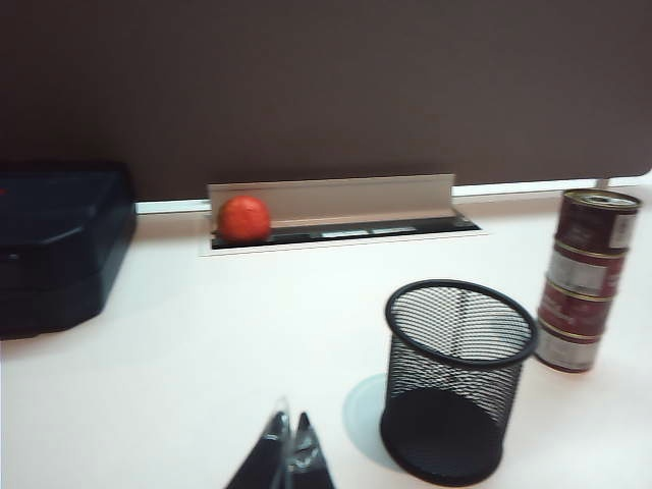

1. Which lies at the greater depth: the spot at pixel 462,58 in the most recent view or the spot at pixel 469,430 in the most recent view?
spot at pixel 462,58 in the most recent view
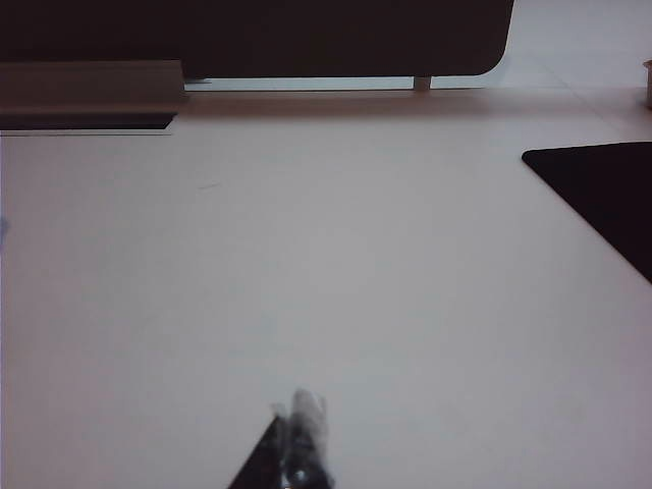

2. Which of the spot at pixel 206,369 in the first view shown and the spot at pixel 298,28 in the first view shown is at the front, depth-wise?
spot at pixel 206,369 in the first view shown
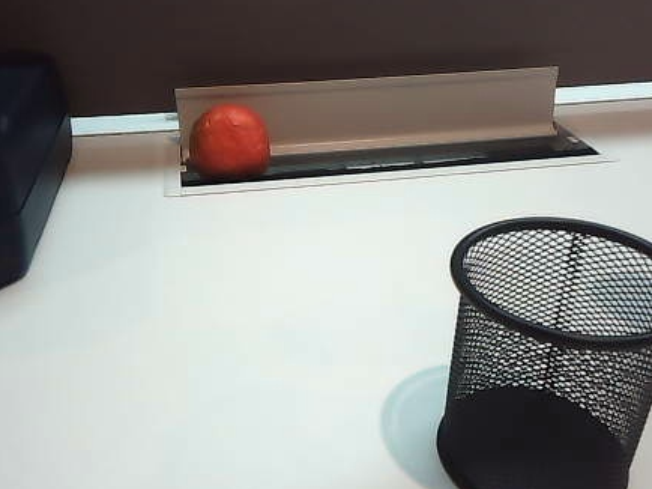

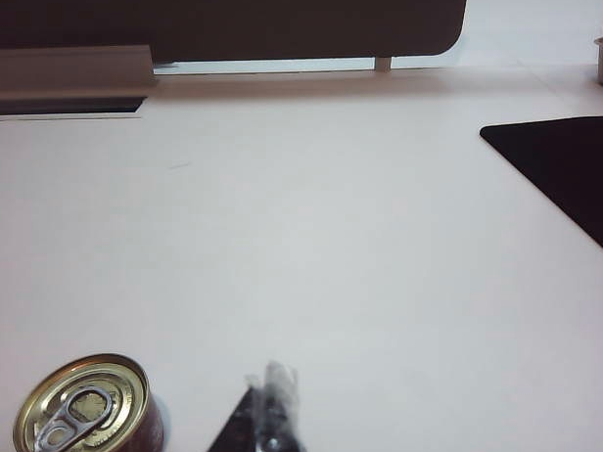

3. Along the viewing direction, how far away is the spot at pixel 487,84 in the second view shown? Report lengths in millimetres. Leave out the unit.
670
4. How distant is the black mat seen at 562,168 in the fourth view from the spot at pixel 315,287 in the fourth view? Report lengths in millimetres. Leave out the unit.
271
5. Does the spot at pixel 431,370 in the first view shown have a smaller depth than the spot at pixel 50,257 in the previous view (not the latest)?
yep
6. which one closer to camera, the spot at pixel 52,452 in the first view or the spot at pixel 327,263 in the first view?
spot at pixel 52,452 in the first view
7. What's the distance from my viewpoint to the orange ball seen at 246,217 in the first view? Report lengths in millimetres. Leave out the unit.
588
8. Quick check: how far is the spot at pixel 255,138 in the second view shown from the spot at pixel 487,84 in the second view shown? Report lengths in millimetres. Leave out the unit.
357
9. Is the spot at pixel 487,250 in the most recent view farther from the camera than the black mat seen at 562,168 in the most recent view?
nope
